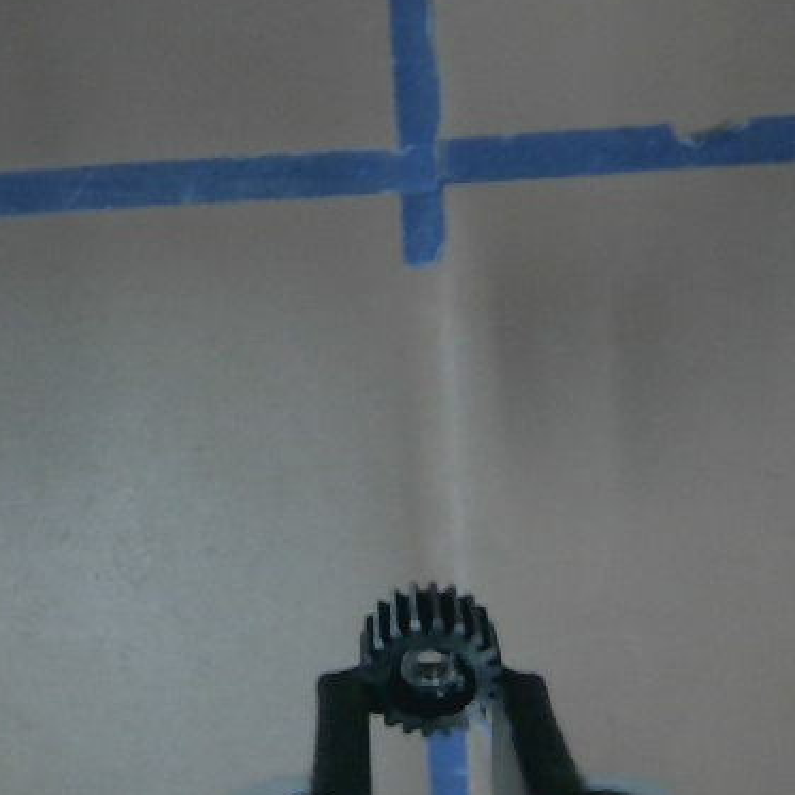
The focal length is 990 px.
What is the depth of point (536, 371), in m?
0.228
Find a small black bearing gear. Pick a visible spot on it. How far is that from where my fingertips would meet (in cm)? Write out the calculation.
Where the fingertips would meet: at (428, 736), depth ≈ 16.0 cm
Small black bearing gear: at (429, 644), depth ≈ 16.3 cm
Ahead = object depth − fingertip depth = 16.3 − 16.0 = 0.3 cm
Right of the fingertips ≈ 0.0 cm
Down from the fingertips ≈ -1.4 cm
Total distance = √(ahead² + right² + down²) = √(0.3² + 0.0² + (-1.4)²) = 1.4 cm
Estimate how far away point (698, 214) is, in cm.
21.8
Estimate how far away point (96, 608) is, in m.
0.249
